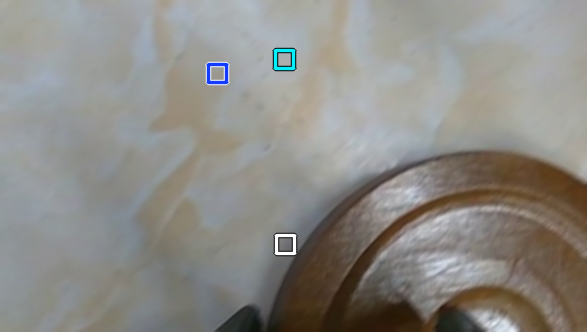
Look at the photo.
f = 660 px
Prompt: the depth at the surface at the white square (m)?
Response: 0.156m

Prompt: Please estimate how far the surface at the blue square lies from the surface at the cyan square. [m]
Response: 0.016m

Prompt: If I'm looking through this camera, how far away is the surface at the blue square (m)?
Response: 0.156m

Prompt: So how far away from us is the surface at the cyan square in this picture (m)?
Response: 0.160m

